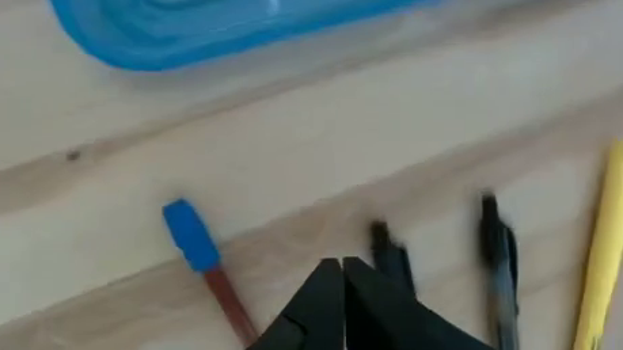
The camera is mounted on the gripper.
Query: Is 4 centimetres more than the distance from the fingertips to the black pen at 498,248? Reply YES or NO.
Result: NO
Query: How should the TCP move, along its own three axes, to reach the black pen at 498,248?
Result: 7.3 centimetres to the right, 2.7 centimetres down and 6.6 centimetres forward
